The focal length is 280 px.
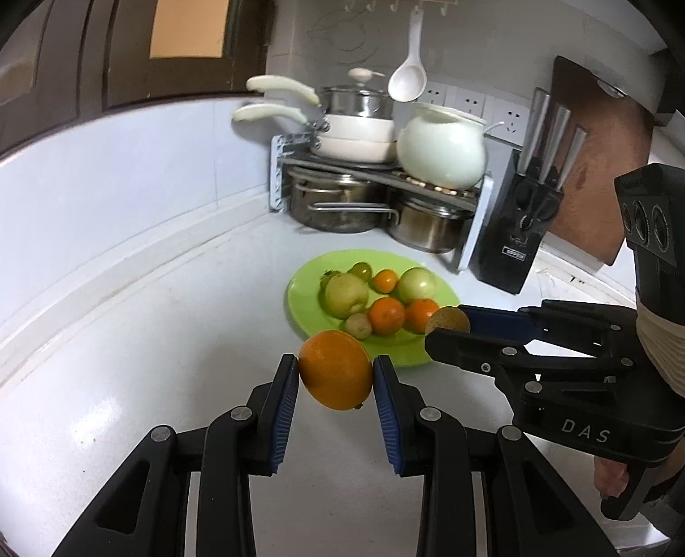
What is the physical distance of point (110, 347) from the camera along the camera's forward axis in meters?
0.229

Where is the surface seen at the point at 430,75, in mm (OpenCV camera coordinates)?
(191, -439, 455)

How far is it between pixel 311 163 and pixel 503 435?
47.5 centimetres

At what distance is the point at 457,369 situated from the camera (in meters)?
0.273

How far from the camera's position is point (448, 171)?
0.369 m

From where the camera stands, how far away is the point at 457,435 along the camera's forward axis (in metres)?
0.064

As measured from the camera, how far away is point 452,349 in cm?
12.3

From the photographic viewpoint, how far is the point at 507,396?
3.32 inches

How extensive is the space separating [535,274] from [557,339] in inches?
18.72

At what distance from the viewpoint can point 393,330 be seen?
28.6cm

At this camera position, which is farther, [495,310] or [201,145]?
[201,145]

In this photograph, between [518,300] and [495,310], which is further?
[518,300]

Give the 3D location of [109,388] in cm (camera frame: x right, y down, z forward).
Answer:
(-23.7, 10.8, 18.8)

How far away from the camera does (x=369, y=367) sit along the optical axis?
0.373 feet

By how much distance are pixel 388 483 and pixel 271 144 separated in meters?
0.577

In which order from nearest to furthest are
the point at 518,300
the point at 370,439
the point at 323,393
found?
the point at 323,393 → the point at 370,439 → the point at 518,300

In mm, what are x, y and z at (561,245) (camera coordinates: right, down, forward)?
(498, -82, 480)

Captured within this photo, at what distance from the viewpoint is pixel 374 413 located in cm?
22.4

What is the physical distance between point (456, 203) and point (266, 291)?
0.301 m

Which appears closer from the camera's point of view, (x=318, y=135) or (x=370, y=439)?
(x=370, y=439)

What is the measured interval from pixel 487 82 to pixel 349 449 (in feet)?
2.146

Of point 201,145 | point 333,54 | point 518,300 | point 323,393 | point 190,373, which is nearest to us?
point 323,393

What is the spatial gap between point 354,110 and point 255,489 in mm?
531
